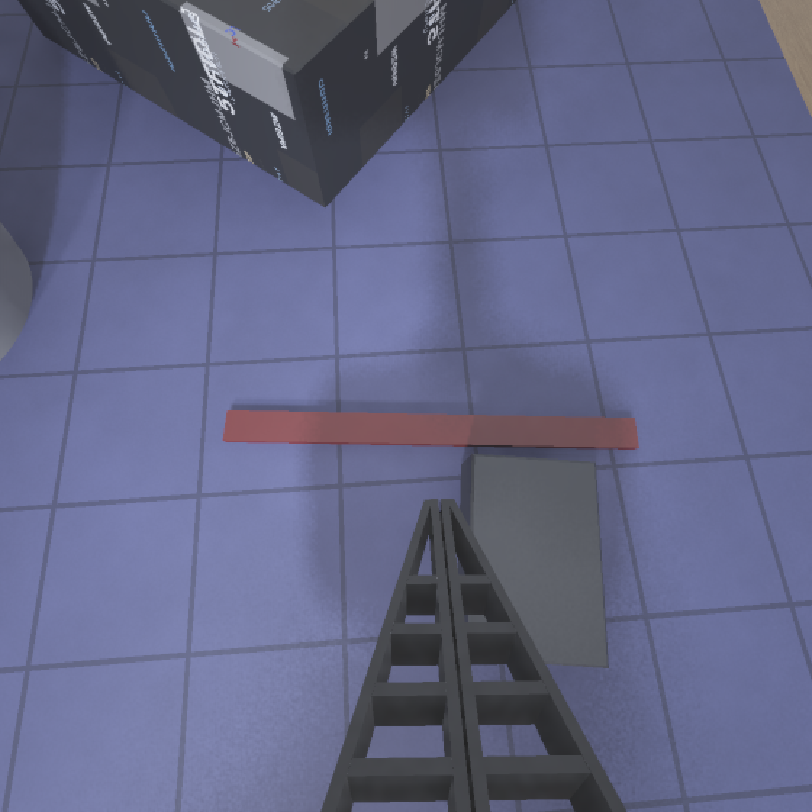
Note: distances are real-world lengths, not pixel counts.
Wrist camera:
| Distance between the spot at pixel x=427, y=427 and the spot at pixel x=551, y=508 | 5.2 centimetres |
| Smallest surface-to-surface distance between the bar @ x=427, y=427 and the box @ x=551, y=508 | 0.7 centimetres |
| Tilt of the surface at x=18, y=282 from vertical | 17° |
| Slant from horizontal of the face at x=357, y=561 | 0° |
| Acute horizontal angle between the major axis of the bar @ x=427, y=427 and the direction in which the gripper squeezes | 1° |
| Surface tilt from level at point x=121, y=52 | 90° |
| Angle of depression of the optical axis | 74° |
